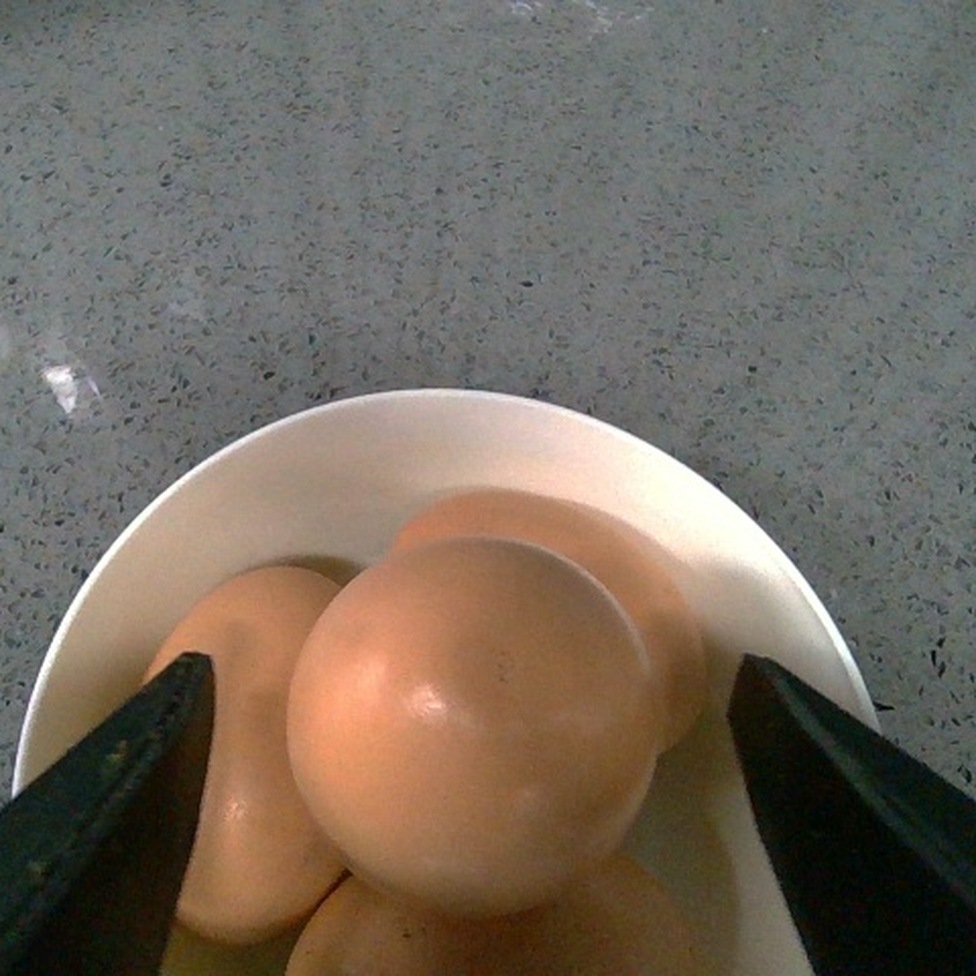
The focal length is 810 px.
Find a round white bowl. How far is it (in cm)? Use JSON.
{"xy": [324, 482], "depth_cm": 13.6}
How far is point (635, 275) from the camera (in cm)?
21.5
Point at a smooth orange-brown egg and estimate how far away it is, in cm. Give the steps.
Location: (472, 710)
Opposite edges: (434, 542), (508, 909)
Apparent size = sqrt((508 - 434)**2 + (909 - 542)**2) = 374 px
True size ~ 3.9 cm
Depth = focal length * true size / apparent size = 810 * 3.9 / 374 = 8.4 cm
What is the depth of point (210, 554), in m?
0.130
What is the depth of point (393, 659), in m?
0.082
